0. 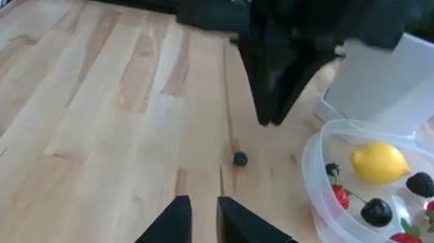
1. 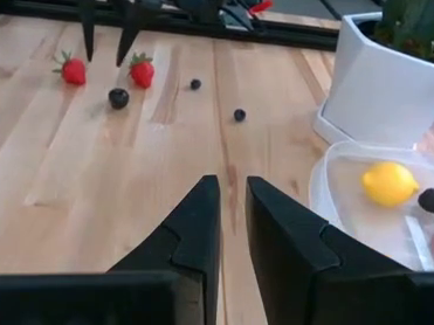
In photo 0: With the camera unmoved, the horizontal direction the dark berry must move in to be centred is left.
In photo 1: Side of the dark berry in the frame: left.
